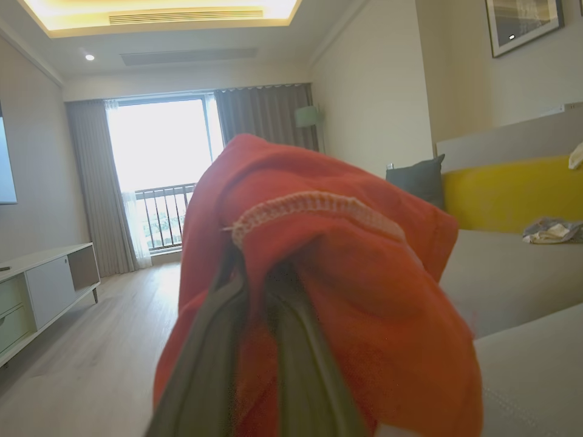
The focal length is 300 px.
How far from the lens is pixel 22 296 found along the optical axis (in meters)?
1.294

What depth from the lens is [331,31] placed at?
119.37 inches

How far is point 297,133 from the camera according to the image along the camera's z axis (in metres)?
3.805

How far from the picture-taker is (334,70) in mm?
3238

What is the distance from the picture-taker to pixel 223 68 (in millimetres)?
3312

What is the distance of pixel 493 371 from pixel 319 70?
365.1cm

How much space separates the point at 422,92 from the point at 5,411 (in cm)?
288.2

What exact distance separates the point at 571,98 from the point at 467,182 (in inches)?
26.60

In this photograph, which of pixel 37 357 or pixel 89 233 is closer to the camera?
pixel 37 357

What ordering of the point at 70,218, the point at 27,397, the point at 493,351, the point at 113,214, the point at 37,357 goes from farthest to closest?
1. the point at 113,214
2. the point at 70,218
3. the point at 37,357
4. the point at 27,397
5. the point at 493,351

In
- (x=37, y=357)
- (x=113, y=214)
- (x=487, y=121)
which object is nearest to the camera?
(x=37, y=357)

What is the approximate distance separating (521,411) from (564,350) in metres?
0.153

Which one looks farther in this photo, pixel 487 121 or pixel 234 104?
pixel 234 104

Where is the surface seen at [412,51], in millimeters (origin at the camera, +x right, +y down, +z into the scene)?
(881, -1223, 2200)

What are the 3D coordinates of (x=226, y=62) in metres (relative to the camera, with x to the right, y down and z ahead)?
(-0.739, -1.786, 3.290)

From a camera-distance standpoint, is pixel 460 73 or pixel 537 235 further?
pixel 460 73

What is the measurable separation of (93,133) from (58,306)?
218.9cm

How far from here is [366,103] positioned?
2.865m

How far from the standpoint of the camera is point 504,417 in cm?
45.8

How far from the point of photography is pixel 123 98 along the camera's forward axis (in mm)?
3073

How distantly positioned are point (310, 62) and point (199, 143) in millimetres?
1683

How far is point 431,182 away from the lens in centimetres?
181.9

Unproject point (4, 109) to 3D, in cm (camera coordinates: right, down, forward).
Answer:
(-205.9, -78.4, 188.4)
